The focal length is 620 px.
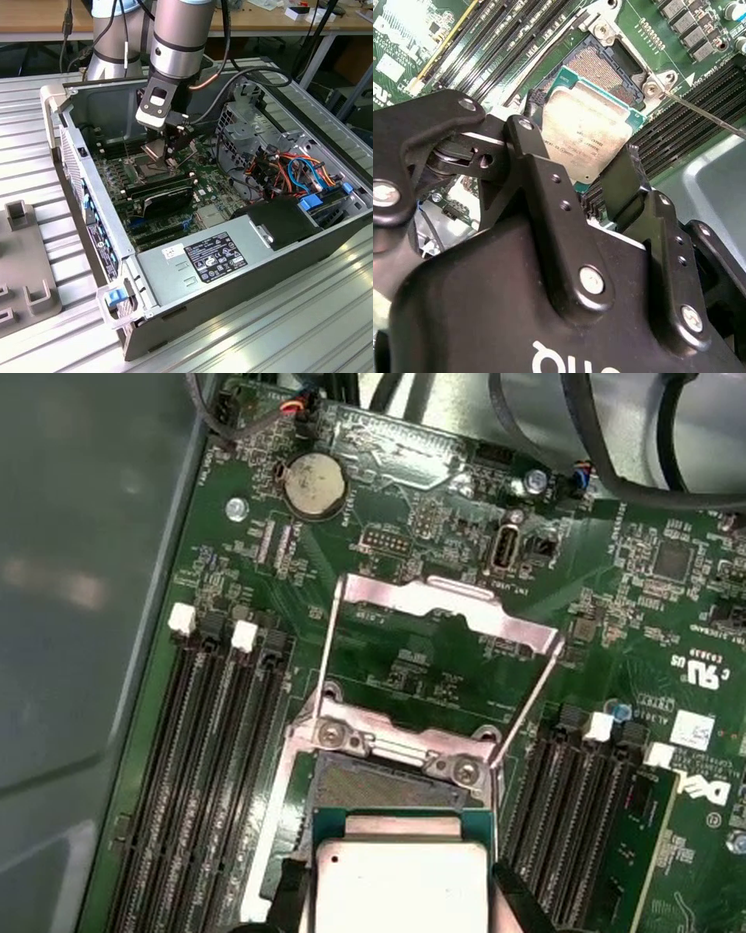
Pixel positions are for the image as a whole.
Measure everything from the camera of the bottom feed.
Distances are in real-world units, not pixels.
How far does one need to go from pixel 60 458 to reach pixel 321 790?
0.126 metres

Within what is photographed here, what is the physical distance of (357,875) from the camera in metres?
0.146

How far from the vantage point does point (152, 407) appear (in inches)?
6.87

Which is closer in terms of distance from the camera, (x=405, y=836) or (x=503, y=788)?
(x=405, y=836)

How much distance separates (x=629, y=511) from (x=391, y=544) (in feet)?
0.270

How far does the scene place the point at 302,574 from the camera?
21.4cm

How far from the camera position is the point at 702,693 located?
213 mm

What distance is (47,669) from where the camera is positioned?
6.07 inches

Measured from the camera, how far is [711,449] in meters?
0.228

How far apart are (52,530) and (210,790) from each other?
105 millimetres

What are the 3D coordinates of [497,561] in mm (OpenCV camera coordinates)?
(41, -30, 205)

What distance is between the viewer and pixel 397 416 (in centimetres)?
23.0

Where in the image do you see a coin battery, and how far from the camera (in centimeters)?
[314, 486], 20.8 centimeters

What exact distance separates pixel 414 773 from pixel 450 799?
0.051ft

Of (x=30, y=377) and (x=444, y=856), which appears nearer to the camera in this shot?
(x=30, y=377)

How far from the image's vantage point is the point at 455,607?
6.42 inches

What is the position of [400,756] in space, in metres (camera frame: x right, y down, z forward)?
(0.009, 0.035, 0.206)

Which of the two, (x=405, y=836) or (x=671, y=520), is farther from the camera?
(x=671, y=520)

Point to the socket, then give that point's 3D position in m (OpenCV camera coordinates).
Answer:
(400, 785), at (0.009, 0.045, 0.208)

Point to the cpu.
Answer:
[400, 931]
